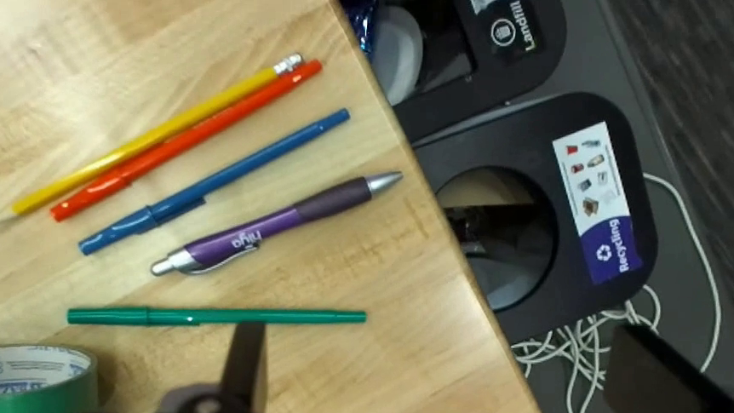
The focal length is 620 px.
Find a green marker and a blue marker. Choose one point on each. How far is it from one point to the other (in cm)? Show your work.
Green marker: at (290, 316), depth ≈ 33.1 cm
Blue marker: at (229, 173), depth ≈ 31.3 cm
Gap across the image ≈ 7.9 cm
Depth gap = 33.1 − 31.3 = 1.8 cm
Total distance = √(gap across the image² + depth gap²) = √(7.9² + 1.8²) = 8.1 cm
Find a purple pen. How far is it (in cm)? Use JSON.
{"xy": [281, 223], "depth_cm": 31.5}
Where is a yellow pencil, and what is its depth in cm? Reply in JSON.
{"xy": [146, 144], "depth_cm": 30.5}
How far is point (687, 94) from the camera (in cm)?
135.4
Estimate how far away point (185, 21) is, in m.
0.30
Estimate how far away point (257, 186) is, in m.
0.32
